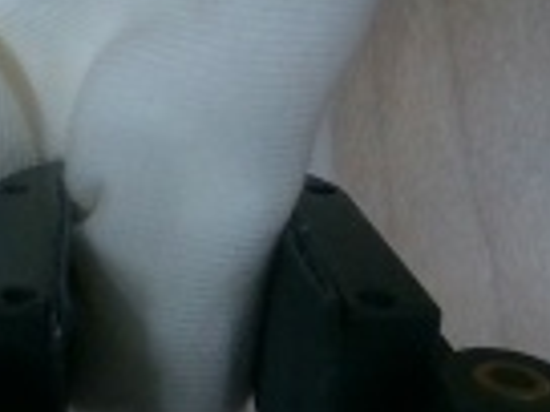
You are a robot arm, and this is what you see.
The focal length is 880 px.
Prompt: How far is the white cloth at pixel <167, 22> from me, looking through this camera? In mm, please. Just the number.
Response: 87

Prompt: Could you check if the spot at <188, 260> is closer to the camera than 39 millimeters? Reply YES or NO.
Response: NO.

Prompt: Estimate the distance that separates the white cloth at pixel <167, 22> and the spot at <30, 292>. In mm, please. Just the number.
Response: 30

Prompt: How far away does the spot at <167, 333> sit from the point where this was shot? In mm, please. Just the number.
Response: 91

